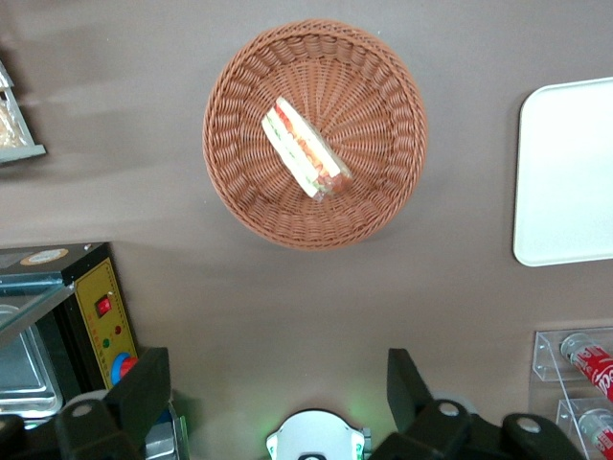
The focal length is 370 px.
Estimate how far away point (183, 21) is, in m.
0.490
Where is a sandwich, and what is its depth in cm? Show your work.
Pixel: (305, 148)
Endpoints: (284, 164), (319, 135)
Apparent size = sqrt((319 - 284)^2 + (164 - 135)^2) = 45 px
True size ≈ 5.4 cm
Depth = focal length * true size / apparent size = 370 * 5.4 / 45 = 44.4 cm
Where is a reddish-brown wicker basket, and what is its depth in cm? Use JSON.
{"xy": [240, 192], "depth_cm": 53.1}
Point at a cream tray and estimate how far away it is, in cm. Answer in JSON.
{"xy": [565, 172], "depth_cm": 53.7}
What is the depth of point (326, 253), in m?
0.593
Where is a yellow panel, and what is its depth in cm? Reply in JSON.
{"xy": [101, 317], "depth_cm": 55.5}
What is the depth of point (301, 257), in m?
0.597
